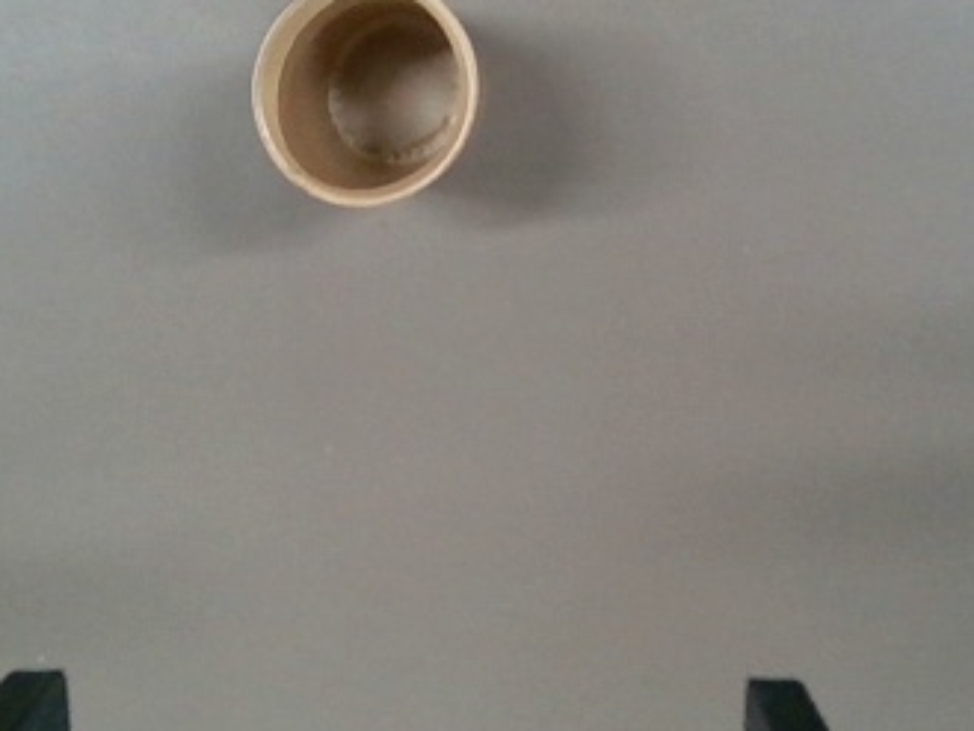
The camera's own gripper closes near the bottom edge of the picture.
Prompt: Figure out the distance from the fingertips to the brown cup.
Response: 39.8 cm.

